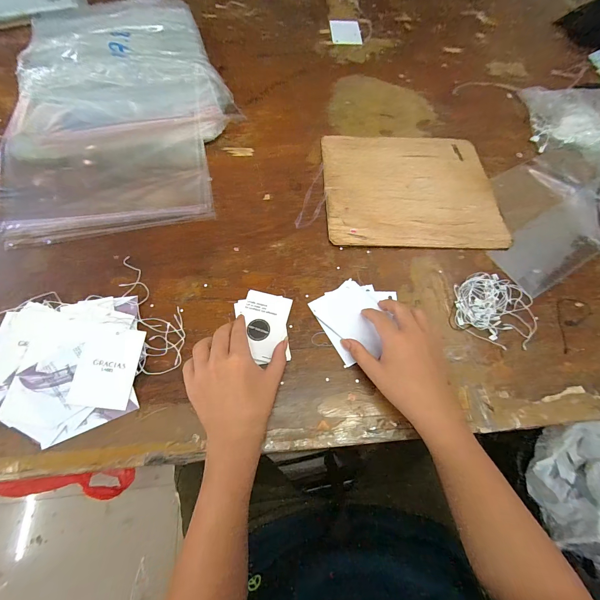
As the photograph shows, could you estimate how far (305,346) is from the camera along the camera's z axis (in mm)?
391

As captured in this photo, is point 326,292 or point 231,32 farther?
point 231,32

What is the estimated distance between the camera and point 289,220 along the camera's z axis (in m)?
0.479

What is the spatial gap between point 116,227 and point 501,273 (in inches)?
22.91

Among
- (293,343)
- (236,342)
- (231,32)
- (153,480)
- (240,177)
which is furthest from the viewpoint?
(153,480)

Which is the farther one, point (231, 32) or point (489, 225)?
point (231, 32)

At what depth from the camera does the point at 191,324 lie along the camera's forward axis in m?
0.397

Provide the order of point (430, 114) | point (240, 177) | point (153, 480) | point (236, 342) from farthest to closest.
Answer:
point (153, 480), point (430, 114), point (240, 177), point (236, 342)

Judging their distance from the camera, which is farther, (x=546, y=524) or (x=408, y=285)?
(x=546, y=524)

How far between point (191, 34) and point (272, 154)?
36.1 cm

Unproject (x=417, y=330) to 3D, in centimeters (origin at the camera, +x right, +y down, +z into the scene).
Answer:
(13.4, 3.4, 34.3)

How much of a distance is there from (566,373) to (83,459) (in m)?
0.588

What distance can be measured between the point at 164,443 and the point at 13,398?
0.557 ft

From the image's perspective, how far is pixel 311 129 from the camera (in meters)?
0.571

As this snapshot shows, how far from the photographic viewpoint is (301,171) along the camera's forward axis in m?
0.526

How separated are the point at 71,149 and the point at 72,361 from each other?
0.375m

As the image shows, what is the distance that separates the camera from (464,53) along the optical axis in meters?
0.708

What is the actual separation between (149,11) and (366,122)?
0.539 meters

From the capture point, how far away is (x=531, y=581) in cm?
27.1

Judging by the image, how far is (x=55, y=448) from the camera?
327mm

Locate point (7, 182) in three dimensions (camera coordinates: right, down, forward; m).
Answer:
(-0.455, -0.183, 0.468)

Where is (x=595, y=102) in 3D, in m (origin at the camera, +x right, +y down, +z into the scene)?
(0.594, -0.397, 0.605)

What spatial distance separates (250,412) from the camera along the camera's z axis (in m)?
0.304
